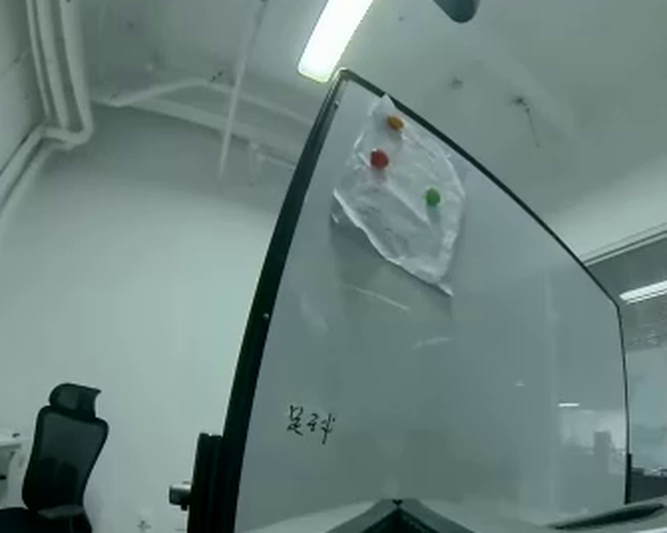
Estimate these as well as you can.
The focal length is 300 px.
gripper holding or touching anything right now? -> Nothing that I can see
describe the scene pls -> A large whiteboard with a dark frame is tilted across the view in a pale office-like room. A crumpled, translucent sheet is pinned near its top, and there is a little black handwriting lower down. A black chair stands to the left, with white pipes and a lit lamp overhead.
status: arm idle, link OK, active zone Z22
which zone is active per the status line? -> The active zone is Z22.
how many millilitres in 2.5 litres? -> 2500 millilitres
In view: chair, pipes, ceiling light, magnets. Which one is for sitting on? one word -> Chair
From where this photo was taken, how far away is the whiteboard at (x=425, y=384)? Round it. Spell it out. -> one foot
From where this photo was taken, how far away is the point at (x=212, y=239)? Round it. Spell it out. -> eight feet
